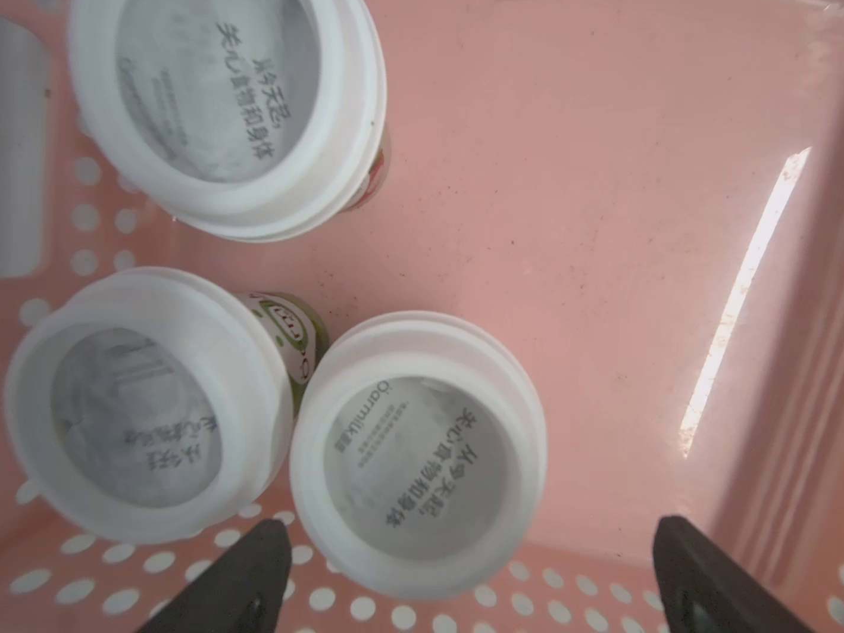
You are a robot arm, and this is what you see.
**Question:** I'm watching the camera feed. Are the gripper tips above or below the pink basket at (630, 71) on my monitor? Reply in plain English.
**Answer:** The gripper tips appear below the pink basket at (630, 71) in the image.

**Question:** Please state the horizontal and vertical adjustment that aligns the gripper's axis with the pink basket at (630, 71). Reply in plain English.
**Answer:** 7.2 centimeters right and 9.2 centimeters up.

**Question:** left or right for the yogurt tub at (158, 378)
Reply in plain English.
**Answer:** Looks like left.

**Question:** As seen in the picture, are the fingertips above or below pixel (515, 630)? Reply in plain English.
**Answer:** In the picture, the fingertips are above pixel (515, 630).

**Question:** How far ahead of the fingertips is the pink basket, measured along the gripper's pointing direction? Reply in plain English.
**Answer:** 11.8 centimeters in the pointing direction.

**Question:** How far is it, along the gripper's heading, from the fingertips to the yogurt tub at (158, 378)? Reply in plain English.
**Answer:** Roughly 2.0 centimeters.

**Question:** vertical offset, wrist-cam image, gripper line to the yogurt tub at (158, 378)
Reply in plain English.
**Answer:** I'd say 2.5 centimeters up.

